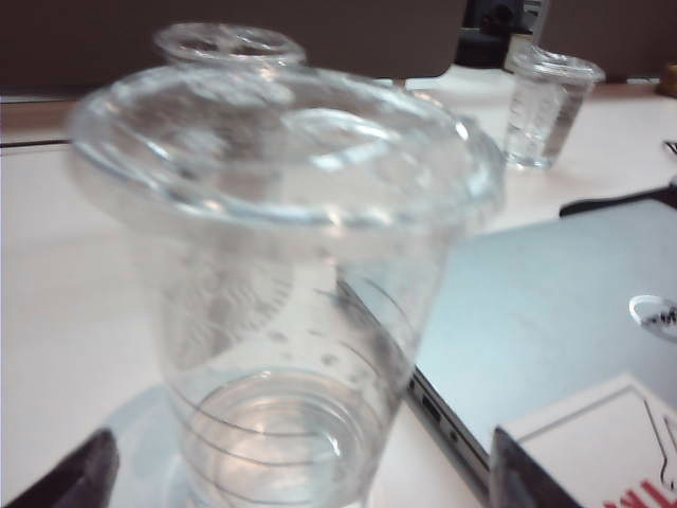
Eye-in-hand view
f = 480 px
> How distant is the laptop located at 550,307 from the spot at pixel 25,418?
~0.266 m
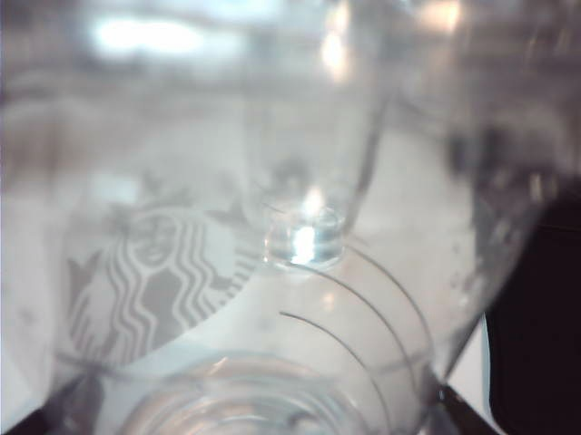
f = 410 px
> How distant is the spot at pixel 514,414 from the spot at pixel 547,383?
~0.025 m
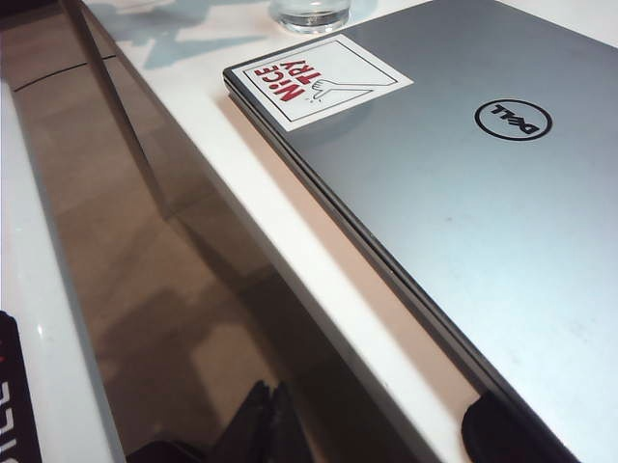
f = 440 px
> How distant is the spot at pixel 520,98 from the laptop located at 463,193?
~0.091 m
